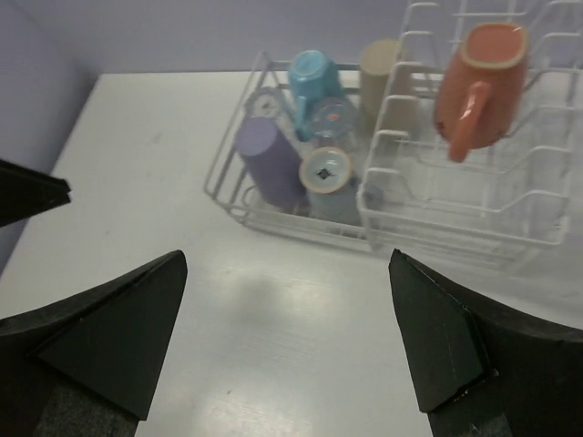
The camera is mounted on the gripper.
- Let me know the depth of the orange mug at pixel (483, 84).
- ~25cm.
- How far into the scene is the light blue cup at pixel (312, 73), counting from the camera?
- ~49cm.
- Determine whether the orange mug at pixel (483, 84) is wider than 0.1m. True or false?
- False.
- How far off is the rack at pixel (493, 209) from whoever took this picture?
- ~51cm.
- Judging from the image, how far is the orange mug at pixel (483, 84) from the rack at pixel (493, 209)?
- ~31cm.
